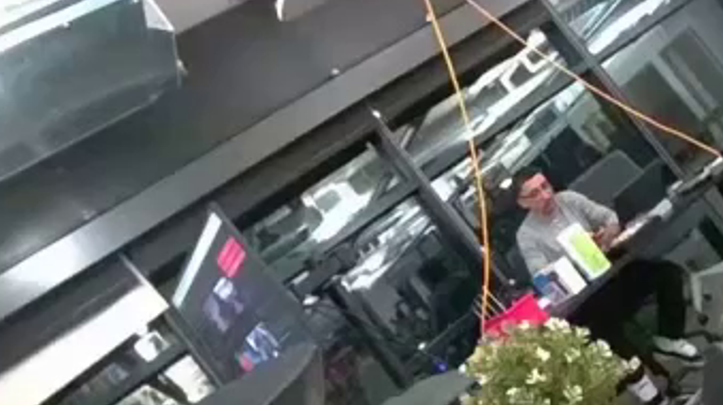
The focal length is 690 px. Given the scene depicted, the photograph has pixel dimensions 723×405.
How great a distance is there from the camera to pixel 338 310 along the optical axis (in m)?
3.499

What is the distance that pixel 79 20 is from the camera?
2845 mm

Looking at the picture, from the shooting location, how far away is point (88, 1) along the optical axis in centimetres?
278.7

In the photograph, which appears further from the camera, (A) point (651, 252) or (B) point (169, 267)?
(B) point (169, 267)

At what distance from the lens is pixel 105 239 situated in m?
3.377

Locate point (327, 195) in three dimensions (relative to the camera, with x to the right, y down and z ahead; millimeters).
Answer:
(-167, -35, 3782)

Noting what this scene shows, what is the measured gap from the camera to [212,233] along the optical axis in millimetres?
1273

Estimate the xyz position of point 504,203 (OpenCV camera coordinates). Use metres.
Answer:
(0.792, 0.006, 3.762)

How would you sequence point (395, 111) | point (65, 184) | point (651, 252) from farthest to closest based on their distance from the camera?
point (395, 111) > point (65, 184) > point (651, 252)

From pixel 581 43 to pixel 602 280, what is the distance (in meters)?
2.222

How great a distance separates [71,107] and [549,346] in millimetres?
2947

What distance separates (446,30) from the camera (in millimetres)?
4038

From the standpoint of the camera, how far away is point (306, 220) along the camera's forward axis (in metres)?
3.741

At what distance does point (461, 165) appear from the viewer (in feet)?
12.987

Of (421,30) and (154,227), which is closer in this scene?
(154,227)

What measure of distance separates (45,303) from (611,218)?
2.568 metres

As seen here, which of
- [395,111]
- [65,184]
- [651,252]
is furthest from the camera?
[395,111]

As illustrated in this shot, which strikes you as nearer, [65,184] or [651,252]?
[651,252]

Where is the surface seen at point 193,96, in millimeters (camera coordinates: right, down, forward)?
(-818, -518, 3644)

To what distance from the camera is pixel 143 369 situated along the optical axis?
3.361 metres

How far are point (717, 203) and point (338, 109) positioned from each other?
2.559m

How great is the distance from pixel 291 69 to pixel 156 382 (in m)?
1.704

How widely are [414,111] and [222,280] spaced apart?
2.782m
